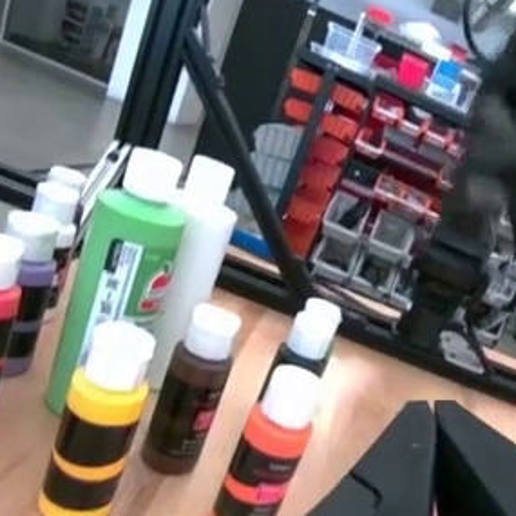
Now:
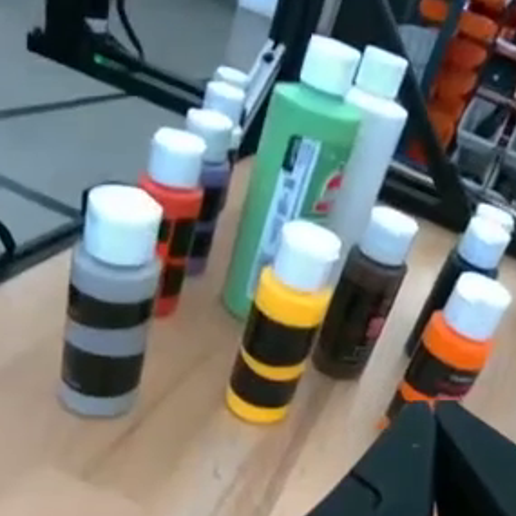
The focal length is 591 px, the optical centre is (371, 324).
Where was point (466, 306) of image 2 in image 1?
[282, 398]
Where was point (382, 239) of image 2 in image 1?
[205, 336]
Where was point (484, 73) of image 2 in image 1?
[346, 168]
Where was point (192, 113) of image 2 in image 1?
[14, 215]
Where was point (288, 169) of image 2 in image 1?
[111, 270]
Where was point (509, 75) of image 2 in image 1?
[369, 171]
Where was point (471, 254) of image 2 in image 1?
[298, 347]
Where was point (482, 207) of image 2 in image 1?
[311, 302]
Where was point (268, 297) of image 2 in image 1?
[80, 399]
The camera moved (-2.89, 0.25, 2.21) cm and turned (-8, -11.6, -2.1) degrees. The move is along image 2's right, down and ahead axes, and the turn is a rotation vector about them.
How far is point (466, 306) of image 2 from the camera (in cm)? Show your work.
In image 1: (282, 398)
Lens distortion: small
Corrected for the turn = (282, 398) rotated by (8, 11.6, 2.1) degrees = (402, 313)
Disparity in x = 402 - 466 = -64 px
Pixels from centre = 402 - 371 = 31 px
Depth = (focal length × move right - pixels from centre × move ahead) / disparity = (591 × (-2.89) - 31 × 2.21) / (-64) = (-1707.99 - 68.51) / (-64) = -1776.5 / (-64) = 27.8 cm
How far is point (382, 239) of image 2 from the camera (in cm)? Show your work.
In image 1: (205, 336)
Lens distortion: small
Corrected for the turn = (205, 336) rotated by (8, 11.6, 2.1) degrees = (329, 250)
Disparity in x = 329 - 382 = -53 px
Pixels from centre = 329 - 371 = -42 px
Depth = (focal length × move right - pixels from centre × move ahead) / disparity = (591 × (-2.89) - (-42) × 2.21) / (-53) = (-1707.99 - (-92.82)) / (-53) = -1615.17 / (-53) = 30.5 cm
